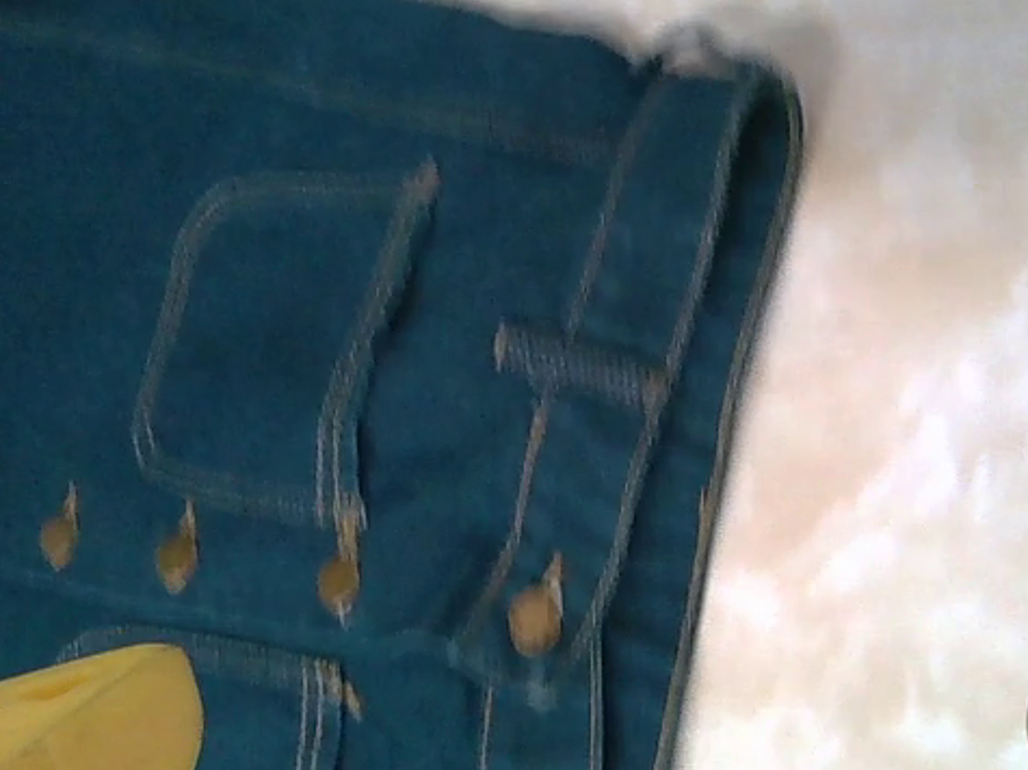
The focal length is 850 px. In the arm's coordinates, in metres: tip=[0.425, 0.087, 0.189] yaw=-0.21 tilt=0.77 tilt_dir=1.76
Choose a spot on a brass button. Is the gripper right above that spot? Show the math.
Brass button: at (338, 582)
Where the gripper would land: (818, 617)
Error right in the picture: about -0.161 m
Error up in the picture: about 0.011 m
Picture right, in the arm's axes = (cos(yaw), sin(yaw)) = (cos(-0.21), sin(-0.21)) = (0.978, -0.208)
Picture up, in the arm's axes = (-sin(yaw), cos(yaw)) = (0.208, 0.978)
Move = error right * picture right + error up * picture up = -0.161 * (0.978, -0.208) + 0.011 * (0.208, 0.978) = (-0.155, 0.044) m
New position = tip + move = (0.425, 0.087) + (-0.155, 0.044) = (0.270, 0.131) m
Length of the move = sqrt((-0.155)^2 + 0.044^2) = 0.161 m
Lined up (within 0.02 m)? 0.161 >= 0.02, so no
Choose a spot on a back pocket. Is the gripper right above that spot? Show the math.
Back pocket: at (291, 264)
Where the gripper would land: (818, 617)
Error right in the picture: about -0.195 m
Error up in the picture: about 0.132 m
Picture right, in the arm's axes = (cos(yaw), sin(yaw)) = (cos(-0.21), sin(-0.21)) = (0.978, -0.208)
Picture up, in the arm's axes = (-sin(yaw), cos(yaw)) = (0.208, 0.978)
Move = error right * picture right + error up * picture up = -0.195 * (0.978, -0.208) + 0.132 * (0.208, 0.978) = (-0.163, 0.170) m
New position = tip + move = (0.425, 0.087) + (-0.163, 0.170) = (0.262, 0.257) m
Length of the move = sqrt((-0.163)^2 + 0.170^2) = 0.236 m
Lined up (within 0.02 m)? 0.236 >= 0.02, so no
